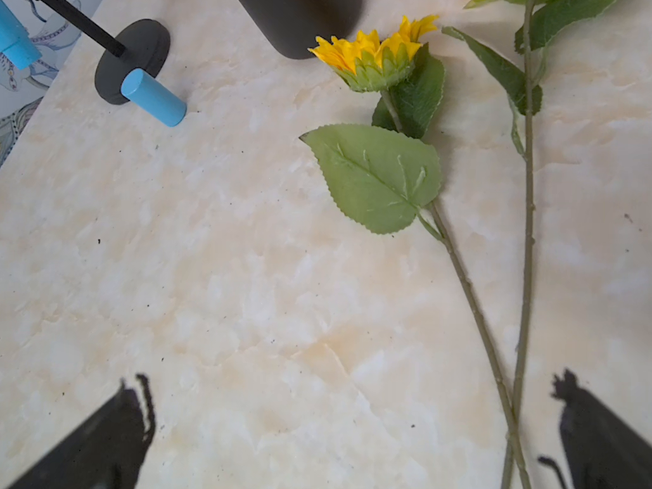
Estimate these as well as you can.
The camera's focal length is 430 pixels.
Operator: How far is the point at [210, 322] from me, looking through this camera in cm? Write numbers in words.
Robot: thirty-five centimetres
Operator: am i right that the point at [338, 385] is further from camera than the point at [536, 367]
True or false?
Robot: true
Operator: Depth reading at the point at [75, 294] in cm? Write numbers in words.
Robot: forty-four centimetres
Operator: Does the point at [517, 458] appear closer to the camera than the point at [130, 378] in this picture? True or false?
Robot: true
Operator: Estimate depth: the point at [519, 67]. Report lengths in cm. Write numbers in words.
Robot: twenty-seven centimetres
